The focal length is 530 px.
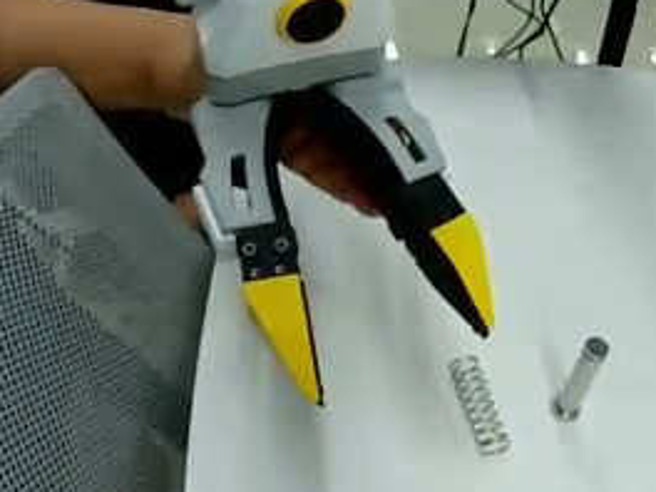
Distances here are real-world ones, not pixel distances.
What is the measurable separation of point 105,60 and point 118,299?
13.5cm

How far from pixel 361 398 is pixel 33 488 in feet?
0.559

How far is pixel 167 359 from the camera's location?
0.315 m

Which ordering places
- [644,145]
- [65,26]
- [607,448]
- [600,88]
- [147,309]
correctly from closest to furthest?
[607,448] → [65,26] → [147,309] → [644,145] → [600,88]

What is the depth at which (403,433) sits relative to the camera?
245 mm

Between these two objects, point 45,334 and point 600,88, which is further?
point 600,88

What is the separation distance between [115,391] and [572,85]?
0.497 meters

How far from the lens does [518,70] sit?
1.715 feet

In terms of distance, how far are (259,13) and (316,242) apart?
0.651 ft

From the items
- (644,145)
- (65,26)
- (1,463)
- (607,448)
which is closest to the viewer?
(1,463)

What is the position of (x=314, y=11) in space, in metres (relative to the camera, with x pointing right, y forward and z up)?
(-0.008, 0.176, 0.085)

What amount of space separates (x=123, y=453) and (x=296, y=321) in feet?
0.474

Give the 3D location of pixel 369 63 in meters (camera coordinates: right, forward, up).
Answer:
(0.014, 0.216, 0.078)

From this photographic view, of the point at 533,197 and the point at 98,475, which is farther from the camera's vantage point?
the point at 533,197

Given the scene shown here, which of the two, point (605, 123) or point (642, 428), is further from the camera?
point (605, 123)

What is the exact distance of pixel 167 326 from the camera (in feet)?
1.063

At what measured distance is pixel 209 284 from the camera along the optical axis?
358mm

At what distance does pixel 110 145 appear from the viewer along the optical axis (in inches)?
11.29

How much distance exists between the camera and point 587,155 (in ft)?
1.319

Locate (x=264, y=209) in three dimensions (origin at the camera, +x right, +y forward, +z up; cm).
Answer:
(-2.4, 19.8, 1.4)

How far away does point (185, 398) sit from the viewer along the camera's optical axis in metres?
0.316

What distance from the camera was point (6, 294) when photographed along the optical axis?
0.711 feet

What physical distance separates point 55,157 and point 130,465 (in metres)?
0.168
